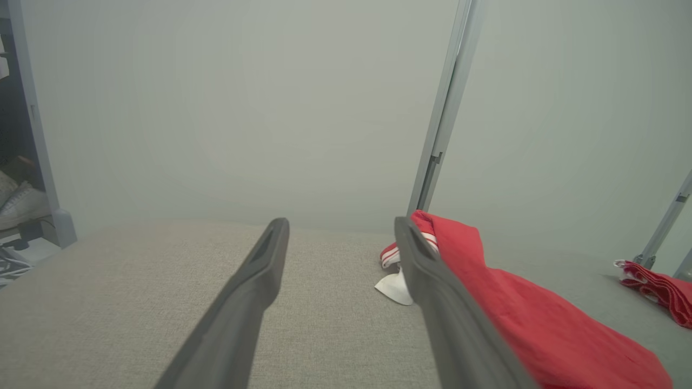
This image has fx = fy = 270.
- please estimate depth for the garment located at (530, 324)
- 25.5 cm.
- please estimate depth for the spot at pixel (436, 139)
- 75.5 cm.
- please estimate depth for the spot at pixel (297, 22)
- 59.3 cm.
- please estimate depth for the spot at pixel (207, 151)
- 67.0 cm.
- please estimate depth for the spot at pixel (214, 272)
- 33.4 cm.
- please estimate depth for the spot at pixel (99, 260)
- 33.5 cm.
